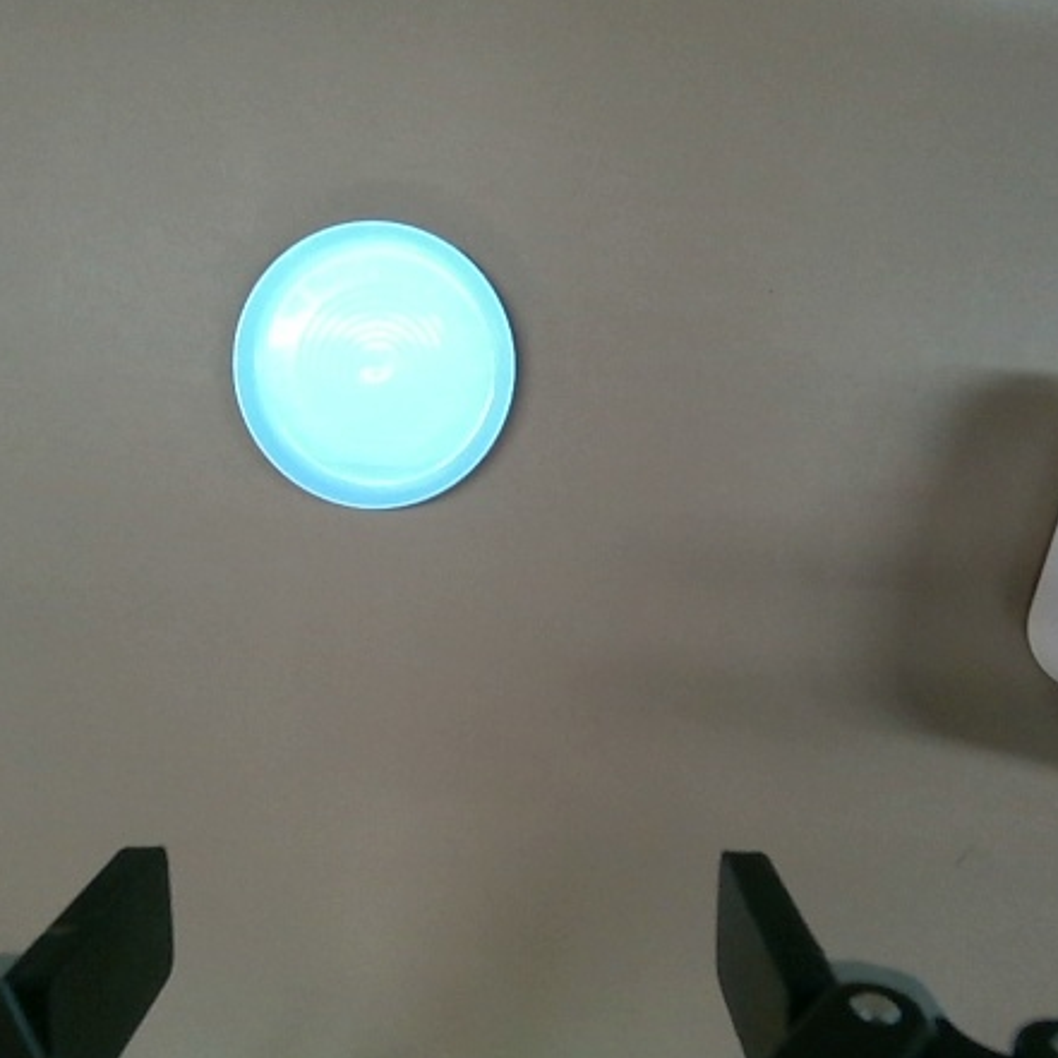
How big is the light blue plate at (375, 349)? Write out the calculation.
True span ≈ 18.5 cm
Edge pixels: (374, 221), (374, 507)
Span in pixels = 507 - 221 = 286 px
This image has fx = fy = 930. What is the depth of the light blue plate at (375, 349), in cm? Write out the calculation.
Depth = focal length × true span / span in pixels = 930 × 18.5 / 286 = 60.2 cm
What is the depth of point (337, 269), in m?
0.607
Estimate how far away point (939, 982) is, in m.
0.680
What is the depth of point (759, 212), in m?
0.603
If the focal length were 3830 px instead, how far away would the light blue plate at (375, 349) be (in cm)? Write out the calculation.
Depth = focal length × true span / span in pixels = 3830 × 18.5 / 286 = 247.7 cm
